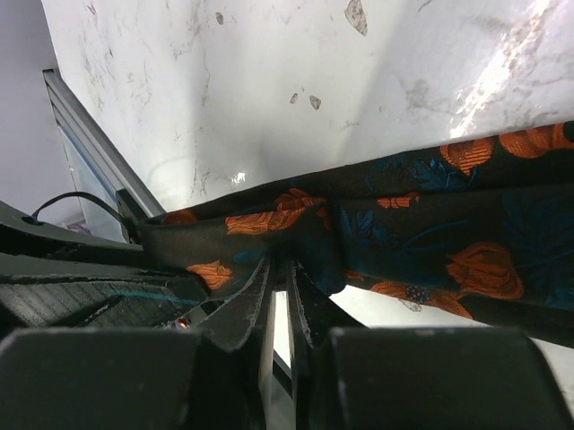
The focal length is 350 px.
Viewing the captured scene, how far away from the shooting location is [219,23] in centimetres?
15.7

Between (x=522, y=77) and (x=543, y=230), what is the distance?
0.122 feet

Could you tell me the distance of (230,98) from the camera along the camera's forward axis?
0.567ft

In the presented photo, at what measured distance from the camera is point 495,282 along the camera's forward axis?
0.315 feet

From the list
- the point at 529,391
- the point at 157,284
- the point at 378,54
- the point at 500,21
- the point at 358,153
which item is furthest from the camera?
the point at 157,284

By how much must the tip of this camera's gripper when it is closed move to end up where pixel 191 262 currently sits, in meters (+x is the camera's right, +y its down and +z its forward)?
(-0.039, -0.001, 0.003)

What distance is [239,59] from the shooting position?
156 millimetres

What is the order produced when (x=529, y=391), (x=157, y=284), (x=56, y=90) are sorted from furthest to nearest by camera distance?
(x=56, y=90) → (x=157, y=284) → (x=529, y=391)

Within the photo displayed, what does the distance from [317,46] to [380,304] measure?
107 millimetres

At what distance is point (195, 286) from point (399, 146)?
104 mm

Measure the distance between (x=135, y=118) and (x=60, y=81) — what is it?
23.4 centimetres

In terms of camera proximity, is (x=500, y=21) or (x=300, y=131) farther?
(x=300, y=131)

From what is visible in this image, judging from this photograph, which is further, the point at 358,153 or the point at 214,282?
the point at 214,282

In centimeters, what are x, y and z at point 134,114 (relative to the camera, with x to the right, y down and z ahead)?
(-12.0, -8.1, 27.6)

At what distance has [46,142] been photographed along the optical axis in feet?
1.690

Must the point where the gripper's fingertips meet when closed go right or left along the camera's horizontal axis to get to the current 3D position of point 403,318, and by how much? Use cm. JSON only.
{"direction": "right", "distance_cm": 5.1}

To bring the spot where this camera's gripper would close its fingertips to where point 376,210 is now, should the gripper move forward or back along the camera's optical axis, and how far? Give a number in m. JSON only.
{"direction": "back", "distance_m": 0.030}

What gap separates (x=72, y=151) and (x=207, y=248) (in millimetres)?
453

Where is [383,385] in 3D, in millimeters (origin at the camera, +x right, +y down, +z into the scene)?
(10, 17, 35)

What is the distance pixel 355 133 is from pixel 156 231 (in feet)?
0.302

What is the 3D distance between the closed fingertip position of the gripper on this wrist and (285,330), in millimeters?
96

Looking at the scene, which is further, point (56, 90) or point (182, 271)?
point (56, 90)

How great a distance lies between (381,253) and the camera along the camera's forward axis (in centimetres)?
12.4

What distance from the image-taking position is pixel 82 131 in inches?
16.44

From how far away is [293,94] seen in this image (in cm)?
14.1

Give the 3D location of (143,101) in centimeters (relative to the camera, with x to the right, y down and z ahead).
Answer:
(-10.3, -8.3, 25.3)

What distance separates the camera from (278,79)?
144mm
